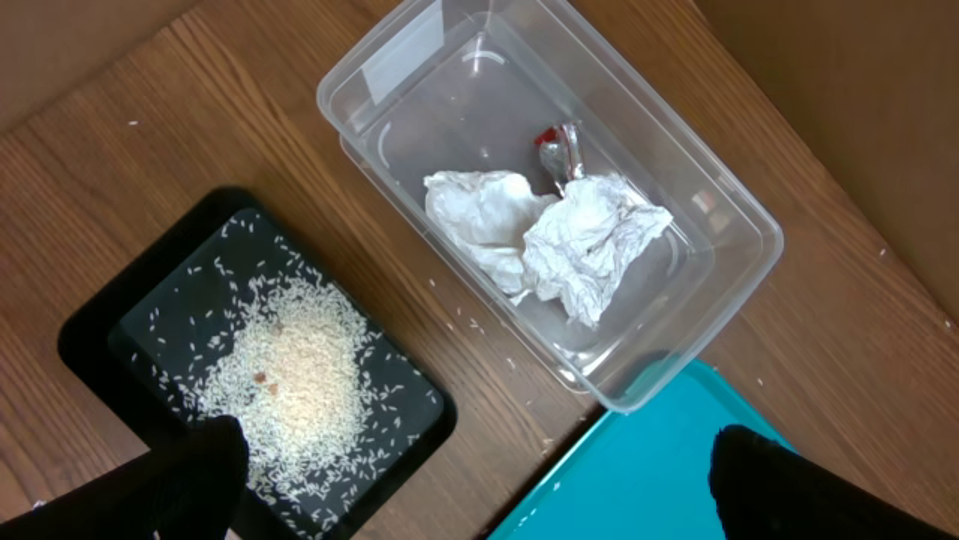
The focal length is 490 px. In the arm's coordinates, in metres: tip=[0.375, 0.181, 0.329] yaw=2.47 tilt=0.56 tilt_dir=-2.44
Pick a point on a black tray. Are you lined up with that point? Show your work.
Black tray: pixel (135, 321)
Going straight down, the gripper lands at: (433, 343)
Error right in the image ≈ -0.249 m
Error up in the image ≈ 0.017 m
Image right, in the arm's axes = (cos(yaw), sin(yaw)) = (cos(2.47), sin(2.47)) = (-0.783, 0.622)
Image up, in the arm's axes = (-sin(yaw), cos(yaw)) = (-0.622, -0.783)
Move = error right × image right + error up × image up = -0.249 × (-0.783, 0.622) + 0.017 × (-0.622, -0.783) = (0.184, -0.168) m
Goal = tip + move = (0.375, 0.181) + (0.184, -0.168) = (0.559, 0.013) m
Distance to move = √(0.184² + (-0.168)²) = 0.249 m
Lined up (within 0.02 m)? 0.249 ≥ 0.02, so no
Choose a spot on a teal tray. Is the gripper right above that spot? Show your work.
Teal tray: pixel (624, 489)
Going straight down, the gripper lands at: (433, 343)
Error right in the image ≈ 0.169 m
Error up in the image ≈ -0.128 m
Image right, in the arm's axes = (cos(yaw), sin(yaw)) = (cos(2.47), sin(2.47)) = (-0.783, 0.622)
Image up, in the arm's axes = (-sin(yaw), cos(yaw)) = (-0.622, -0.783)
Move = error right × image right + error up × image up = 0.169 × (-0.783, 0.622) + (-0.128) × (-0.622, -0.783) = (-0.053, 0.205) m
Goal = tip + move = (0.375, 0.181) + (-0.053, 0.205) = (0.322, 0.386) m
Distance to move = √((-0.053)² + 0.205²) = 0.212 m
Lined up (within 0.02 m)? 0.212 ≥ 0.02, so no
